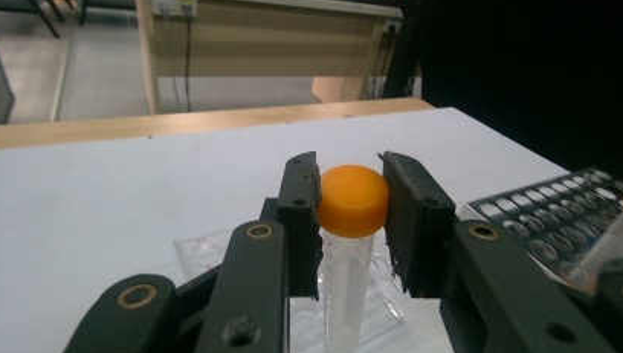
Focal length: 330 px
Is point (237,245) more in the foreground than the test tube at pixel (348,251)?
Yes
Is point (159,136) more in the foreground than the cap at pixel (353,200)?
No
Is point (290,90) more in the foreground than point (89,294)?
No
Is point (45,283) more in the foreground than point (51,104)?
Yes
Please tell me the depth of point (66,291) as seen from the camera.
That's 23.8 cm.
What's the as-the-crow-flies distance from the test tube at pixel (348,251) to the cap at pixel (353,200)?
Just about 1.7 cm.
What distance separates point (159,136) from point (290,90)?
About 214.1 cm.
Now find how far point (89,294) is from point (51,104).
Somewhere around 209.1 cm.
